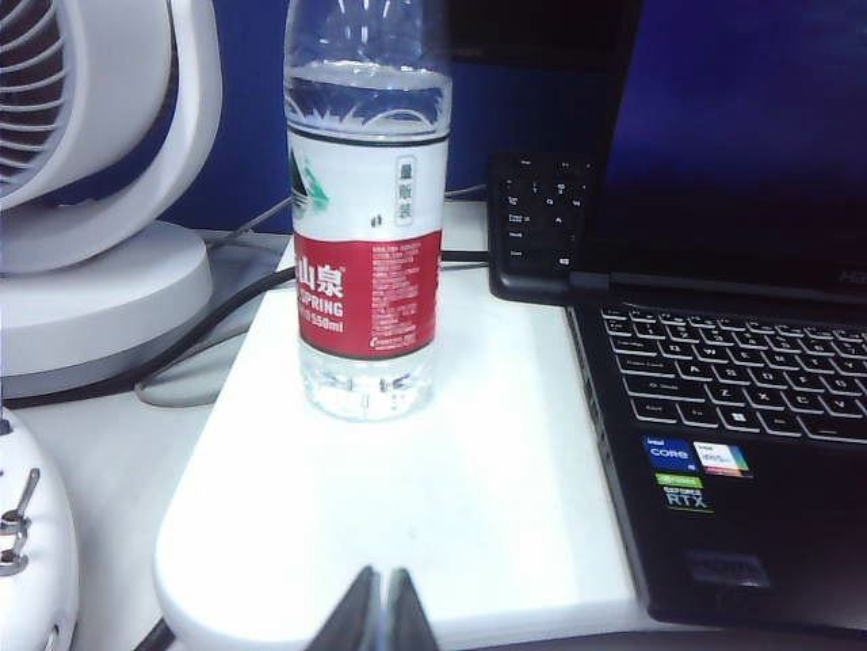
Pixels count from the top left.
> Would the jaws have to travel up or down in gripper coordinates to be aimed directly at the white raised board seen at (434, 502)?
down
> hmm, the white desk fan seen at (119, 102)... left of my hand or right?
left
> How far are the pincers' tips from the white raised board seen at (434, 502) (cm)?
approx. 15 cm
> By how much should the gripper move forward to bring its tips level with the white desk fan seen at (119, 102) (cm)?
approx. 28 cm
